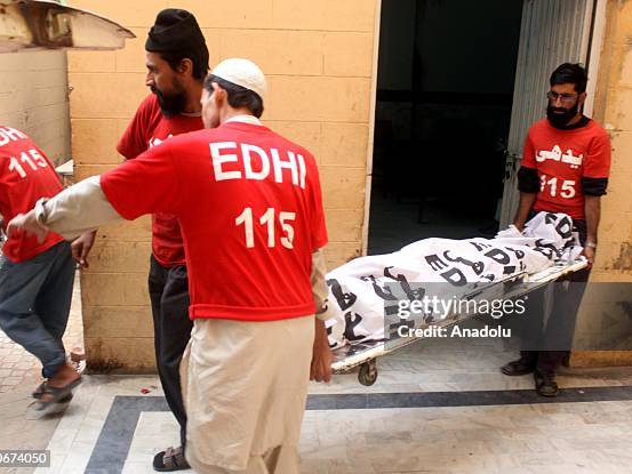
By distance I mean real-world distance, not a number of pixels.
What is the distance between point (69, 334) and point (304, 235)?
291 centimetres

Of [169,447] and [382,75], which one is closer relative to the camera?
[169,447]

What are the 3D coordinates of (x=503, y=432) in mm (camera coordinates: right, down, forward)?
(943, 983, 3160)

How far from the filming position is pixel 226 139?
6.10 ft

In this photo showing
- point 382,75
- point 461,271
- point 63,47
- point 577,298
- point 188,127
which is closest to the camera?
point 63,47

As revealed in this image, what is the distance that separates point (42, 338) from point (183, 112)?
141cm

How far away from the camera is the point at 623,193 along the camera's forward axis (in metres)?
3.68

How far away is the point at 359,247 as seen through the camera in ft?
11.7

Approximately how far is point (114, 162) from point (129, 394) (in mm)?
1243

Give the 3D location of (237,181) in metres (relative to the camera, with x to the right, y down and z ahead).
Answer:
(-0.23, -0.16, 1.82)

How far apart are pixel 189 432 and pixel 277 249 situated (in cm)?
65

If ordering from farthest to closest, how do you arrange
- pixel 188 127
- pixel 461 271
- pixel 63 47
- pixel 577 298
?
pixel 577 298 > pixel 461 271 > pixel 188 127 > pixel 63 47

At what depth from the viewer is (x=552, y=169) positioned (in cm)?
340

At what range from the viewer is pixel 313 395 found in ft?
11.4

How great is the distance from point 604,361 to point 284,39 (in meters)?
2.74

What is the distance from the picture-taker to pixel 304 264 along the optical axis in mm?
2014

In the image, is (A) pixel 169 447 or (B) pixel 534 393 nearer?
(A) pixel 169 447

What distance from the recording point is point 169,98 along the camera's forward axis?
2470 millimetres

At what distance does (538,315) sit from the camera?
3802mm

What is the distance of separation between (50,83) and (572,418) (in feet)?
20.4

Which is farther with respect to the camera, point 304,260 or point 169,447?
point 169,447

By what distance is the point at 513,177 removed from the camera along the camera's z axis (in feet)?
14.2

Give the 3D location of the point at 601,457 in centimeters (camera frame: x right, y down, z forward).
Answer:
(134, 103, 294)
